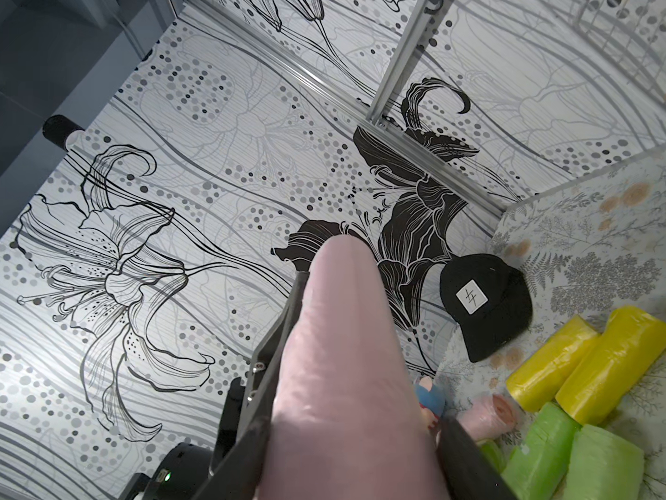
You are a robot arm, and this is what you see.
Compared with the spot at pixel (196,50), is the spot at pixel (391,359) closer to the camera?
Answer: Yes.
What's the camera's distance to the spot at pixel (511,220)? I need it in cm. Round it. Number only.
Answer: 74
Give me the direct distance from the spot at pixel (285,260) to the spot at pixel (511,220). I need it in cm. Round it. Number only.
Answer: 56
what is distance of the spot at pixel (412,125) to the camera
I need it in cm. Round it. Number only.
Answer: 77
Between the spot at pixel (196,50) and the spot at pixel (342,177), how far is it? I need it in cm. Round it. Number only.
Answer: 45
If you stretched a string from the spot at pixel (391,359) straight to the spot at pixel (110,259), how long would it be? I need it in cm. Round it. Number only.
Answer: 77
